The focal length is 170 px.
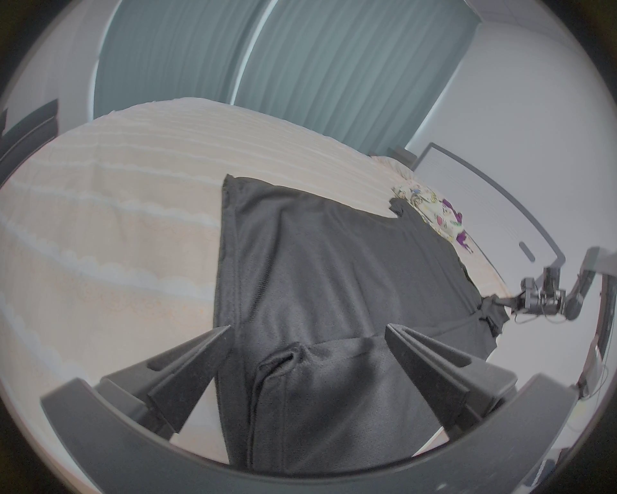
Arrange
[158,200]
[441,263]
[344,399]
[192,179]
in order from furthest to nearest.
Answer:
[441,263]
[192,179]
[158,200]
[344,399]

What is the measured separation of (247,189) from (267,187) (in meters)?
0.028

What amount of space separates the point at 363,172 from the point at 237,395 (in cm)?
72.0

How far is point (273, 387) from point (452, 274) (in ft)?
1.425

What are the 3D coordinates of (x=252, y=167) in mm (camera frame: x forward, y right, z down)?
(269, -97, -140)

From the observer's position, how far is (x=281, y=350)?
96mm

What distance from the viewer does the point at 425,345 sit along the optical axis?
6.0cm

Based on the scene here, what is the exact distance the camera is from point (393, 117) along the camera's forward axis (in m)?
1.323

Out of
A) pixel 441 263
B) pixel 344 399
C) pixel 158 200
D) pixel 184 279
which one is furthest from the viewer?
pixel 441 263

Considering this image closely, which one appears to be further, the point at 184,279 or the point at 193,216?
the point at 193,216

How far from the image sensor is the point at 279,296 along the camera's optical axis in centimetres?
12.6

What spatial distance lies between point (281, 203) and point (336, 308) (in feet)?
0.460

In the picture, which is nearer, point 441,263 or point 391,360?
point 391,360

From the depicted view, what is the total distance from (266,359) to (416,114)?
2263 millimetres

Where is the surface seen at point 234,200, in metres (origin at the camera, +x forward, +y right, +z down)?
(0.174, -0.081, -0.051)

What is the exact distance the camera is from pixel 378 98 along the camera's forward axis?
116.6cm

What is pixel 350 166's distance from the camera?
0.598m

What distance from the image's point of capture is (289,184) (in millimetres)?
278

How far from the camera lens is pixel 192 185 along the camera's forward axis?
178 mm

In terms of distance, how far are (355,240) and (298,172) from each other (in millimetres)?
201

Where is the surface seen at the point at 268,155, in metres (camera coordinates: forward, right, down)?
(0.343, -0.087, -0.207)

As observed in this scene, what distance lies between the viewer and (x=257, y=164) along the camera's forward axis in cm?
28.8

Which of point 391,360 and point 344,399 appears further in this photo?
point 391,360
